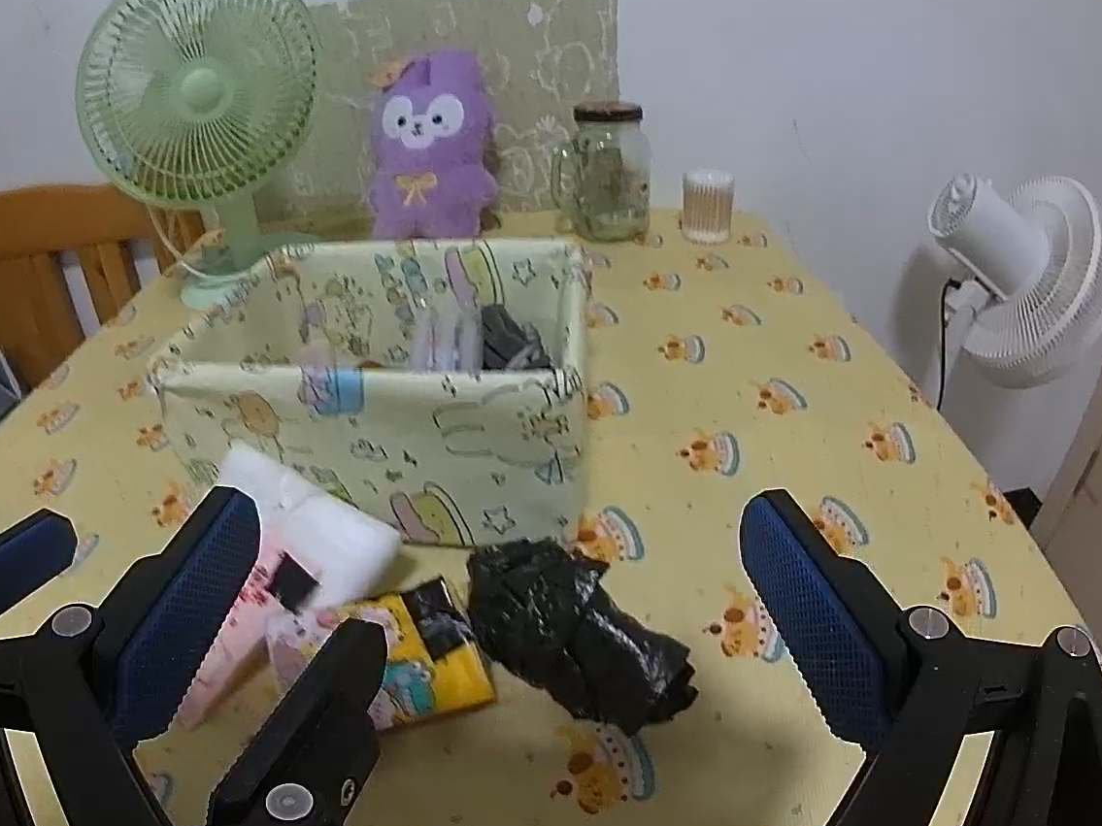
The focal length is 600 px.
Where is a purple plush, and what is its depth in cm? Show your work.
Pixel: (435, 187)
Edge pixels: (373, 145), (486, 142)
Apparent span = sqrt((486 - 373)^2 + (145 - 142)^2) = 113 px
Real span ≈ 12.2 cm
Distance from the camera = focal length * real span / apparent span = 600 * 12.2 / 113 = 64.8 cm
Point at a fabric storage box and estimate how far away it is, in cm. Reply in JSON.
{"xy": [456, 459], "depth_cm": 23.7}
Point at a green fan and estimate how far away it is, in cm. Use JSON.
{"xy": [198, 70], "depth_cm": 38.9}
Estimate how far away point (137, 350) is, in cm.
46.6
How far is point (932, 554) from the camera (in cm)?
22.1
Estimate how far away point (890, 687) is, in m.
0.055
